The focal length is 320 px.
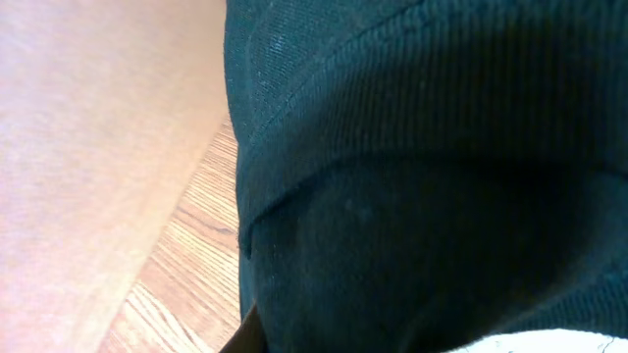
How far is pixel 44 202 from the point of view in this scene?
31.0cm

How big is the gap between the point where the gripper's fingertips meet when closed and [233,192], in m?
0.329

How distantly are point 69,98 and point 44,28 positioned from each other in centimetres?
6.0

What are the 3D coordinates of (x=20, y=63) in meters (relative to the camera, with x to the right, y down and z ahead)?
(-0.245, -0.095, 0.262)

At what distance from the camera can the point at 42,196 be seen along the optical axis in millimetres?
307

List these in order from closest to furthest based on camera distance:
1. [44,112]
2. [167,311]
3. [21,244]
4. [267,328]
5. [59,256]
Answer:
[267,328]
[44,112]
[21,244]
[59,256]
[167,311]

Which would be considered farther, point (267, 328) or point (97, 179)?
point (97, 179)

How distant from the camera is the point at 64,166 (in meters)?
0.314

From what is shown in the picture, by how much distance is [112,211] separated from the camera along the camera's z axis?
0.369 meters

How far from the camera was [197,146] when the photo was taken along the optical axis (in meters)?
0.434

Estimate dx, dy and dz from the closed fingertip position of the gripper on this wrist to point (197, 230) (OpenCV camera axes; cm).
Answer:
(-15.1, 3.6, 31.7)

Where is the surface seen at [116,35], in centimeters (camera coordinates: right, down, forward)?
(-19.6, -13.9, 31.1)

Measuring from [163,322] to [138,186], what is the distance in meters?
0.169

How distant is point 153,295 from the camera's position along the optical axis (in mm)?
410

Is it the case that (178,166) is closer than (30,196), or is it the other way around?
(30,196)

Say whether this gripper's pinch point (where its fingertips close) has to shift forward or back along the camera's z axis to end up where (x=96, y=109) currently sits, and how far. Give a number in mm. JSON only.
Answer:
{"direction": "forward", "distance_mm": 224}

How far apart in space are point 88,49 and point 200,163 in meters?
0.188

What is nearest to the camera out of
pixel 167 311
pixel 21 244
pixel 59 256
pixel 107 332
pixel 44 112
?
pixel 44 112

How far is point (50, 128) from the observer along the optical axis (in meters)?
0.293

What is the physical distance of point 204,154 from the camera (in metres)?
0.447

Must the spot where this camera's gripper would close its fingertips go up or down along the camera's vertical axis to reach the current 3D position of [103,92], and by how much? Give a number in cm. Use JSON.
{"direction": "up", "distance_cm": 11.9}

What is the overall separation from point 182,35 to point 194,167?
168mm

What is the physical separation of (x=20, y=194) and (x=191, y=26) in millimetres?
243

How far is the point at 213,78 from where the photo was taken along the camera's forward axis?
0.417 metres

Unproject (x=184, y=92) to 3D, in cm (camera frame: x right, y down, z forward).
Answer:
(-16.1, -10.4, 39.1)

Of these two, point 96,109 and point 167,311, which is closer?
point 96,109
